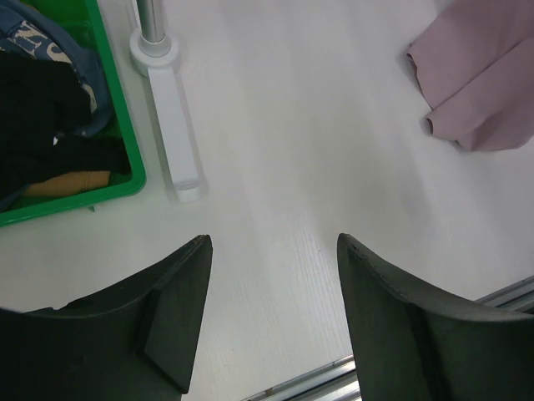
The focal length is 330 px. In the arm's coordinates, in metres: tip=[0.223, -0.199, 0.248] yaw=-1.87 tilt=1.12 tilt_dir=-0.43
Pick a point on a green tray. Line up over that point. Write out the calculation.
Green tray: pixel (78, 16)
Going straight down, the gripper lands at: (225, 264)
Offset right in the image: about -0.179 m
Offset up in the image: about 0.280 m
Image right, in the arm's axes = (cos(yaw), sin(yaw)) = (cos(-1.87), sin(-1.87)) = (-0.295, -0.956)
Image up, in the arm's axes = (-sin(yaw), cos(yaw)) = (0.956, -0.295)
Move = offset right * image right + offset up * image up = -0.179 * (-0.295, -0.956) + 0.280 * (0.956, -0.295) = (0.320, 0.089) m
Goal = tip + move = (0.223, -0.199) + (0.320, 0.089) = (0.543, -0.110) m
Distance to move = sqrt(0.320^2 + 0.089^2) = 0.332 m
Lined up before the move (within 0.02 m)? 0.332 >= 0.02, so no
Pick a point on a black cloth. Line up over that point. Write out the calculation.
Black cloth: pixel (43, 100)
Going straight down, the gripper lands at: (225, 264)
Offset right in the image: about -0.172 m
Offset up in the image: about 0.138 m
Image right, in the arm's axes = (cos(yaw), sin(yaw)) = (cos(-1.87), sin(-1.87)) = (-0.295, -0.956)
Image up, in the arm's axes = (-sin(yaw), cos(yaw)) = (0.956, -0.295)
Move = offset right * image right + offset up * image up = -0.172 * (-0.295, -0.956) + 0.138 * (0.956, -0.295) = (0.183, 0.124) m
Goal = tip + move = (0.223, -0.199) + (0.183, 0.124) = (0.406, -0.075) m
Distance to move = sqrt(0.183^2 + 0.124^2) = 0.221 m
Lined up before the move (within 0.02 m)? 0.221 >= 0.02, so no
